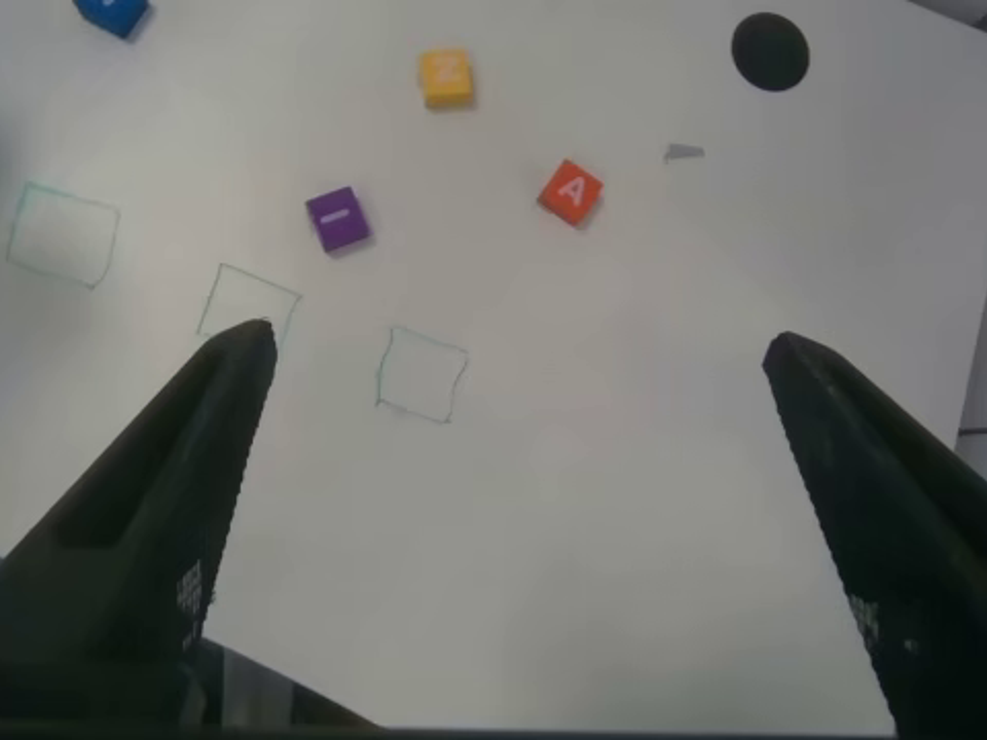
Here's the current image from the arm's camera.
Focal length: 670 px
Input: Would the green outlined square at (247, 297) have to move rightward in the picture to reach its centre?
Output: Yes
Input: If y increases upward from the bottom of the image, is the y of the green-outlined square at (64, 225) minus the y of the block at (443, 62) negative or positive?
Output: Negative
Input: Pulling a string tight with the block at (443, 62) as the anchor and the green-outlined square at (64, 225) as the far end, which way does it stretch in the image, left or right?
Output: Left
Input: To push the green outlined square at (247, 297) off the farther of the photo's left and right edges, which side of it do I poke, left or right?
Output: Left
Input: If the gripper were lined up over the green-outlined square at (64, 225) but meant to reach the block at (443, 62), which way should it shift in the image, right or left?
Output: Right
